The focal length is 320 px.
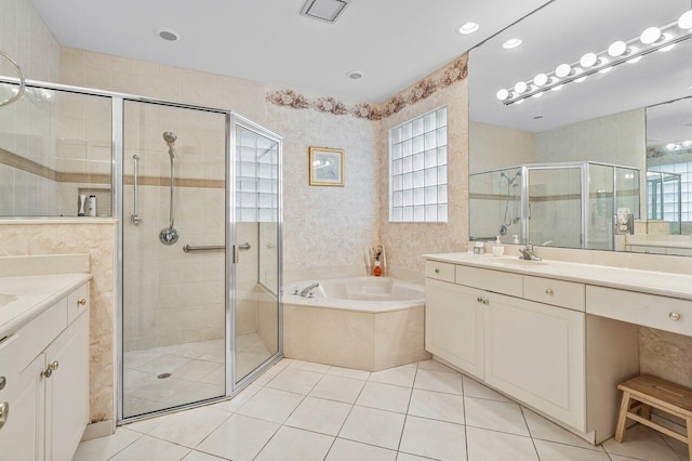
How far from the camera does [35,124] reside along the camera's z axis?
1951mm

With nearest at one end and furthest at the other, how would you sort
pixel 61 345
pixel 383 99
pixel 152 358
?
1. pixel 61 345
2. pixel 152 358
3. pixel 383 99

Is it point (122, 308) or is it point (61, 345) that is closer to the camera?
point (61, 345)

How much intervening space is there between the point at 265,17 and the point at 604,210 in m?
2.49

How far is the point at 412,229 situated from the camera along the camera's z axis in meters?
3.31

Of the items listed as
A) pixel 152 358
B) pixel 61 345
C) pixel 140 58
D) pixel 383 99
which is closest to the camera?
pixel 61 345

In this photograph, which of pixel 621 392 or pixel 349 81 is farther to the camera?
pixel 349 81

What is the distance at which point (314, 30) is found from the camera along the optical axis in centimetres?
233

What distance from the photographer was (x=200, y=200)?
257cm

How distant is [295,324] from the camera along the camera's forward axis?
102 inches

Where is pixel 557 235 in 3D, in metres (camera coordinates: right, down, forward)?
(1.40, 0.03, 2.10)

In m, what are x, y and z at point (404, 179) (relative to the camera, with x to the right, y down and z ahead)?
(0.65, -0.57, 3.50)

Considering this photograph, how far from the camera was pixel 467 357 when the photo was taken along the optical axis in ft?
7.01

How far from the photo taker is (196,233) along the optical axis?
2.52m

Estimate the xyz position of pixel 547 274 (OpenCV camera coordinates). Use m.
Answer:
(1.04, 0.23, 1.64)

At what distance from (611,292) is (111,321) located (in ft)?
8.03

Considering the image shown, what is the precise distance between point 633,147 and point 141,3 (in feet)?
10.1

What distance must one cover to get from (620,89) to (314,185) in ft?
8.27

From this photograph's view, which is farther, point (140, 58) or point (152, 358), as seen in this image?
point (140, 58)

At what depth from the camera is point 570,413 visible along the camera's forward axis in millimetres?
1548

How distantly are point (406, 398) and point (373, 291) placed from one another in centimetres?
145

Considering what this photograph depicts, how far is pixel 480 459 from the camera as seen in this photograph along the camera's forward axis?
147 centimetres

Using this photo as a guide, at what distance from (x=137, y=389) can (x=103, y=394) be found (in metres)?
0.25
